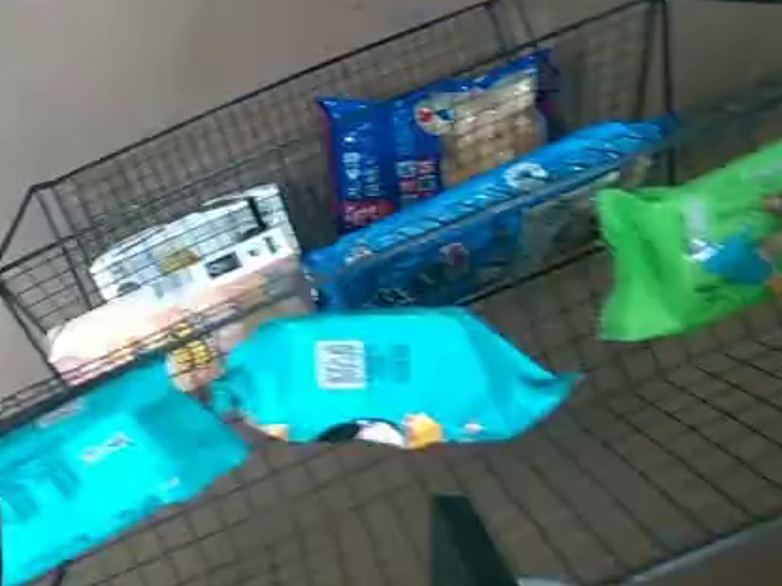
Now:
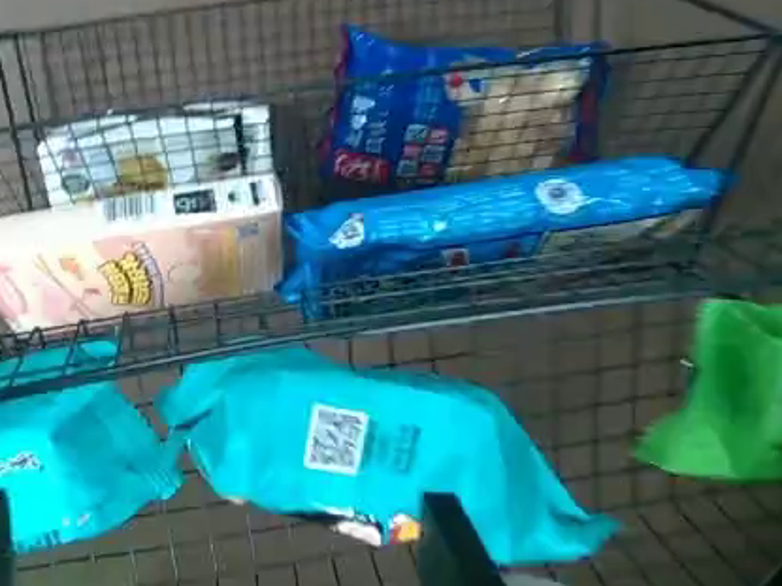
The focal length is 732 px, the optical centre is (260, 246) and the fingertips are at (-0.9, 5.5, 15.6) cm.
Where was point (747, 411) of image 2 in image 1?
[666, 270]
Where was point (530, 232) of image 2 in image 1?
[509, 213]
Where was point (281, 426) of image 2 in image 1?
[294, 362]
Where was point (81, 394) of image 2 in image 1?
[151, 389]
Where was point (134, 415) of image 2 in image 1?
[198, 407]
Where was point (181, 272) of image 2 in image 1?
[228, 328]
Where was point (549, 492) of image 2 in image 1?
[518, 367]
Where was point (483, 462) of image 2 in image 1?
[464, 359]
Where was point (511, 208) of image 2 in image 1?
[486, 197]
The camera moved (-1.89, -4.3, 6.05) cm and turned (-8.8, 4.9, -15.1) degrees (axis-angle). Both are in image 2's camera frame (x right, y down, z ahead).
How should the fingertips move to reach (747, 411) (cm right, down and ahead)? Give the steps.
Same point in image 1: (666, 270)
Lens distortion: small
Corrected for the turn = (666, 270) rotated by (8.8, -4.9, 15.1) degrees = (582, 252)
Parallax in x = 582 - 747 = -165 px
Pixels from centre = 582 - 260 = 322 px
Depth = (focal length * move right - pixels from centre * move ahead) / parallax = (732 * (-1.89) - 322 * 6.05) / (-165) = (-1383.48 - 1948.1) / (-165) = -3331.58 / (-165) = 20.2 cm
Right of the camera: about 13.6 cm
Down from the camera: about 4.6 cm
From the fingertips = (right, down, depth) - fingertips = (13.6, 4.6, 20.2) - (-0.9, 5.5, 15.6) = (14.5, -0.9, 4.6) cm
Is that point where the fingertips would close? no
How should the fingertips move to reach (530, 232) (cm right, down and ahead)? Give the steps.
Same point in image 1: (509, 213)
Lens distortion: small
Corrected for the turn = (509, 213) rotated by (8.8, -4.9, 15.1) degrees = (459, 160)
Parallax in y = 160 - 232 = -72 px
Pixels from centre = 160 - 246 = -86 px
Depth = (focal length * move down - pixels from centre * move ahead) / parallax = (732 * (-4.3) - (-86) * 6.05) / (-72) = (-3147.6 - (-520.3)) / (-72) = -2627.3 / (-72) = 36.5 cm
Right of the camera = (x - centre x) * depth / focal length = (530 - 260) * 36.5 / 732 = 13.5 cm
Down from the camera = (y - centre y) * depth / focal length = (232 - 246) * 36.5 / 732 = -0.7 cm
From the fingertips = (right, down, depth) - fingertips = (13.5, -0.7, 36.5) - (-0.9, 5.5, 15.6) = (14.4, -6.2, 20.9) cm
Is that point where the fingertips would close? no
